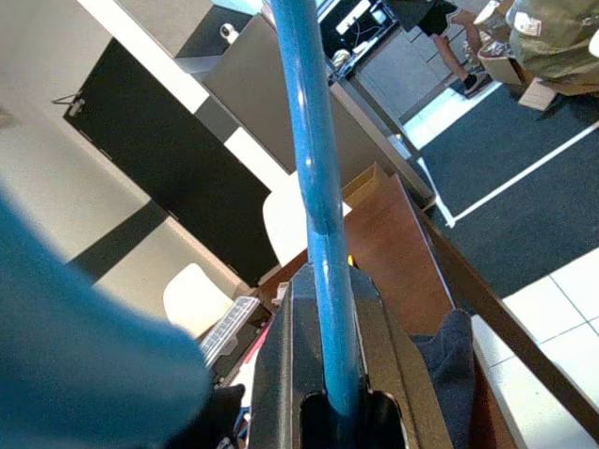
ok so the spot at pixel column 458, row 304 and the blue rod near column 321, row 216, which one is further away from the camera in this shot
spot at pixel column 458, row 304
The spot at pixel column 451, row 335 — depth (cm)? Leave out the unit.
25.5
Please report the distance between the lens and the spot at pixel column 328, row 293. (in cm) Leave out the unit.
6.4
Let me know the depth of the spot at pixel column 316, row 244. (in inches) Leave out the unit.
2.5
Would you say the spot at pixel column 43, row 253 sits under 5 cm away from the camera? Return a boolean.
false
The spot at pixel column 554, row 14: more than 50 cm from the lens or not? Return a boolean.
true
